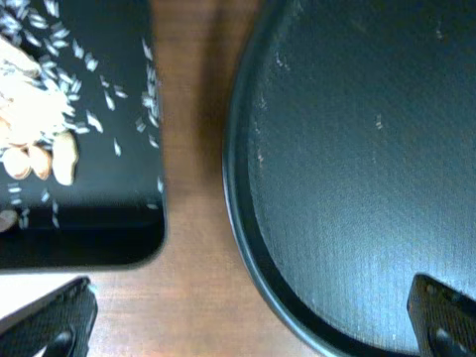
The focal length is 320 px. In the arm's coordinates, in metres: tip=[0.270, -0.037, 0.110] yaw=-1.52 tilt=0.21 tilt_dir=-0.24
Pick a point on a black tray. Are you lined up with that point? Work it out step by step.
Black tray: pixel (109, 234)
Spot straight below the gripper: (242, 190)
Gap right in the picture ≈ -0.086 m
Gap up in the picture ≈ -0.032 m
Picture right, in the arm's axes = (cos(yaw), sin(yaw)) = (cos(-1.52), sin(-1.52)) = (0.051, -0.999)
Picture up, in the arm's axes = (-sin(yaw), cos(yaw)) = (0.999, 0.051)
Move = gap right × picture right + gap up × picture up = -0.086 × (0.051, -0.999) + (-0.032) × (0.999, 0.051) = (-0.036, 0.084) m
Goal = tip + move = (0.270, -0.037) + (-0.036, 0.084) = (0.234, 0.047) m
Distance to move = √((-0.036)² + 0.084²) = 0.091 m
Lined up (within 0.02 m)? 0.091 ≥ 0.02, so no
